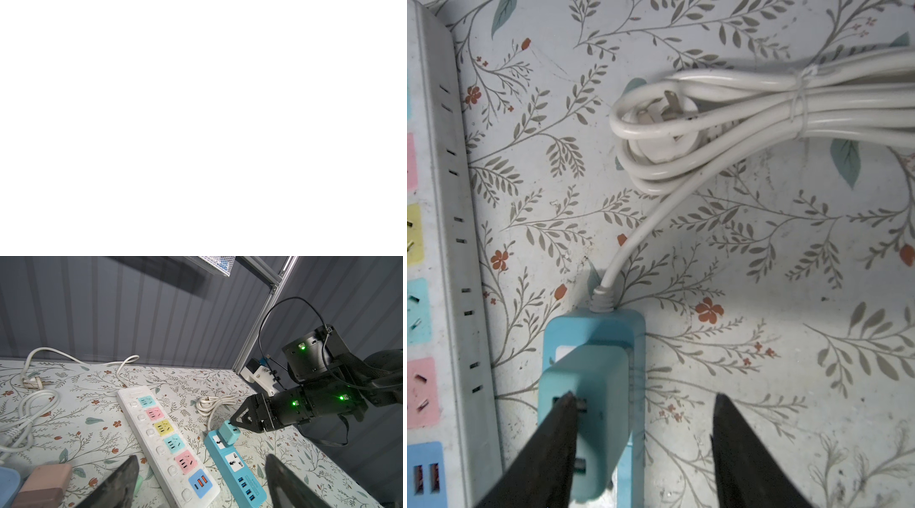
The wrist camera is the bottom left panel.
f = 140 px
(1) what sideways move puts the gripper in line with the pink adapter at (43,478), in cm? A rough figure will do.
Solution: My estimate is 21 centimeters to the left.
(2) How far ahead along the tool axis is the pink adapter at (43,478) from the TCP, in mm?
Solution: The pink adapter at (43,478): 55 millimeters.
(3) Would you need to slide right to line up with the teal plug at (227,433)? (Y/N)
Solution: Y
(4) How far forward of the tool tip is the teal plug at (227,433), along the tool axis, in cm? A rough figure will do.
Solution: About 17 centimeters along the axis.
